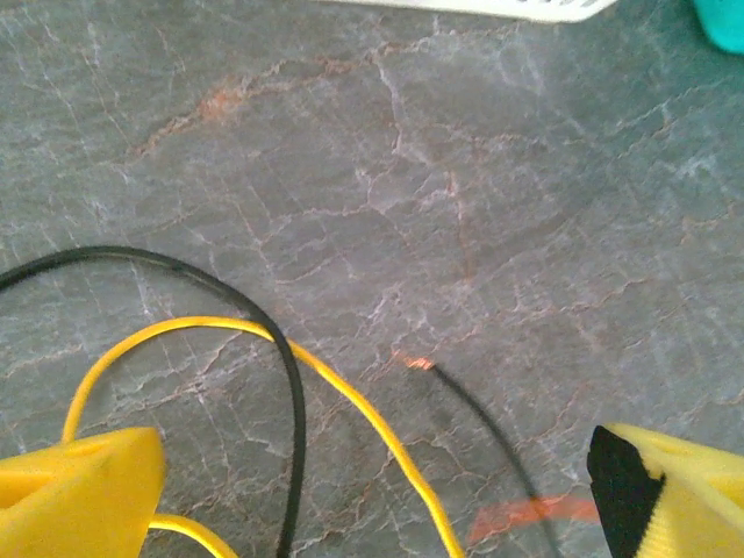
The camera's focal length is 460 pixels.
(1) How much more forward travel do the fingers need to be level with the teal basket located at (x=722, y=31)?
Solution: 18.6 centimetres.
(2) how do i move the hand so it points straight at the teal basket, left/right and up/down
Solution: 16.9 centimetres right; 8.4 centimetres up.
